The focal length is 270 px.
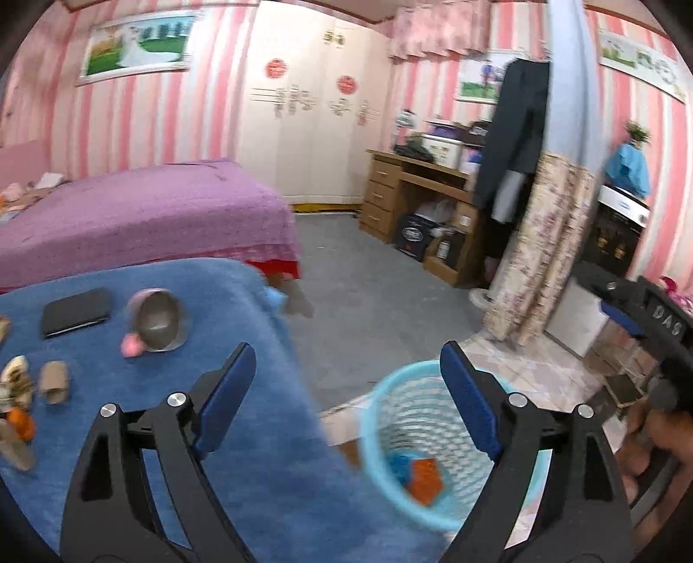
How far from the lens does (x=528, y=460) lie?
0.142 ft

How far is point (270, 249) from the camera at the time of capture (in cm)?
109.8

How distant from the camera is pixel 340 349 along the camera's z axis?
1056 millimetres

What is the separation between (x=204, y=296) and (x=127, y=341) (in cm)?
14.7

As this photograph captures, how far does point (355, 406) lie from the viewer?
0.803 m

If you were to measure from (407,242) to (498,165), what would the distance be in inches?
39.61

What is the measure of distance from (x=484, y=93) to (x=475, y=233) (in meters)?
1.330

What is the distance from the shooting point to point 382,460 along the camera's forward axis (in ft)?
0.694

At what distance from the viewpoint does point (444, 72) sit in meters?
1.886

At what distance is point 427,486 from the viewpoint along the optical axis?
34.7 centimetres

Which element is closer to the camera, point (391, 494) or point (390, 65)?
point (391, 494)

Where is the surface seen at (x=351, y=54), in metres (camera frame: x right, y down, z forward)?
(0.050, -2.243, 2.030)

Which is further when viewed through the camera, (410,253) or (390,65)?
(390,65)

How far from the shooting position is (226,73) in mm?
1989

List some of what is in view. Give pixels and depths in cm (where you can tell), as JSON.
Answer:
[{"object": "flat black wallet", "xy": [76, 312]}, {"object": "tipped steel bowl", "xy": [160, 320], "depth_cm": 29.4}, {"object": "cardboard tube", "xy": [55, 381]}]

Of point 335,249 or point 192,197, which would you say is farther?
point 335,249

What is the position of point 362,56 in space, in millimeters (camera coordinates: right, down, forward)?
(174, -2291, 2091)

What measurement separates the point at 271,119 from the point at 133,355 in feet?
7.714
